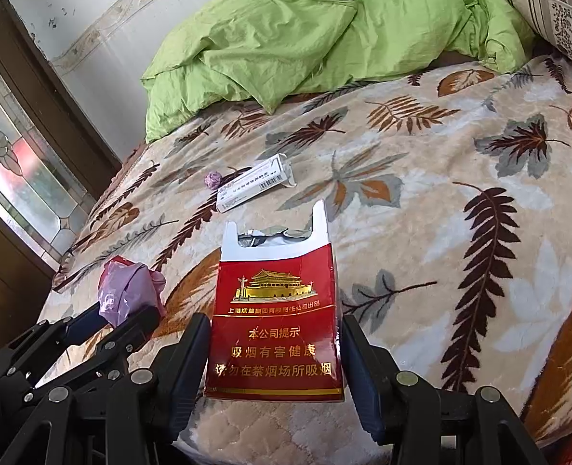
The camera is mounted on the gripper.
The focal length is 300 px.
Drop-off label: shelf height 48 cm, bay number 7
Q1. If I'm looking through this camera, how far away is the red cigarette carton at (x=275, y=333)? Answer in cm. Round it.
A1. 11

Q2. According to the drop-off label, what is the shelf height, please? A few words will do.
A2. 48 cm

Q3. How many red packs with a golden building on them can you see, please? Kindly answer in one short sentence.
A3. There is one such pack.

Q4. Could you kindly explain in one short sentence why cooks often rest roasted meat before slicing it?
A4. Resting helps the meat keep more of its juices when it is cut.

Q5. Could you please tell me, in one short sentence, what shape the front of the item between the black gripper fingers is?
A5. Its front is roughly rectangular.

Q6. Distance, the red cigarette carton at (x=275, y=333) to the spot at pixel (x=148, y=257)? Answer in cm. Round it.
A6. 36

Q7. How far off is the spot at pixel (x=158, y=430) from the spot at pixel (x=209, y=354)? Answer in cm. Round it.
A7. 5

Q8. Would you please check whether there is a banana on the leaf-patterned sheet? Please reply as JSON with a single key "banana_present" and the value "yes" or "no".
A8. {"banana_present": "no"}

